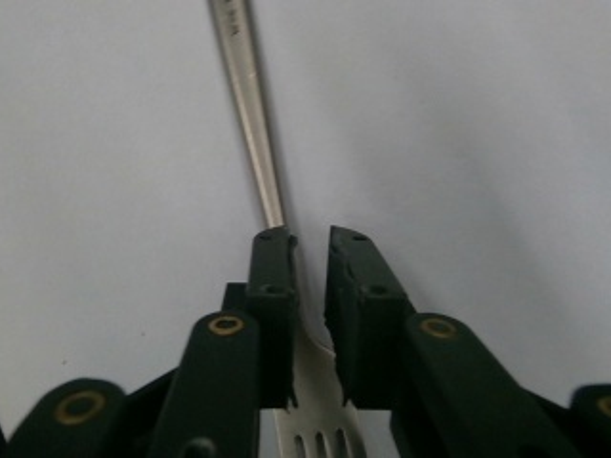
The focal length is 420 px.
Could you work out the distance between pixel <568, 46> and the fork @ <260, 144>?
roughly 9.6 cm
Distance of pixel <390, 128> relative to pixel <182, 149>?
roughly 6.3 cm
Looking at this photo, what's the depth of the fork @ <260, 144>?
roughly 12.5 cm
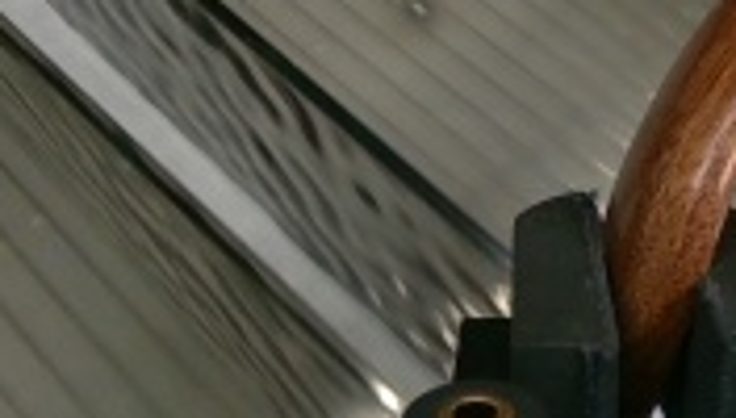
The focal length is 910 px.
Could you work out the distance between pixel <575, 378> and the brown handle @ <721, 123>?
roughly 3.1 cm
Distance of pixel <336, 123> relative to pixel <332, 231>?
roughly 5.0 cm
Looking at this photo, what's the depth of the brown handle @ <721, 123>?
roughly 8.6 cm
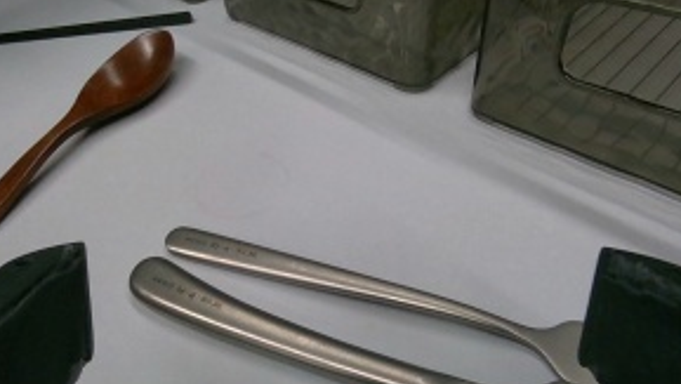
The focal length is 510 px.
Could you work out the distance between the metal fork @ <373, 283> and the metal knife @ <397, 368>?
roughly 3.1 cm
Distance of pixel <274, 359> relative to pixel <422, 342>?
roughly 4.5 cm
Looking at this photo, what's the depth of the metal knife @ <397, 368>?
roughly 14.6 cm
